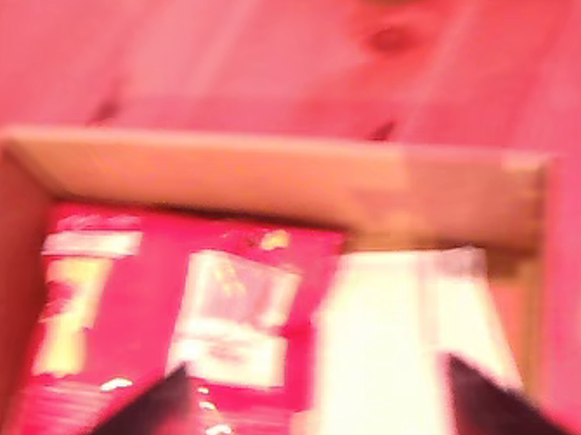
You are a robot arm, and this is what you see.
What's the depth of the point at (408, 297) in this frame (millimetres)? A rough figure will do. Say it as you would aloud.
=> two hundred ninety-three millimetres
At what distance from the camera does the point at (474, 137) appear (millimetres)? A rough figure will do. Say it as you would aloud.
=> three hundred nineteen millimetres
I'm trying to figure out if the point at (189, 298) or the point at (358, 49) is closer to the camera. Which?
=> the point at (189, 298)
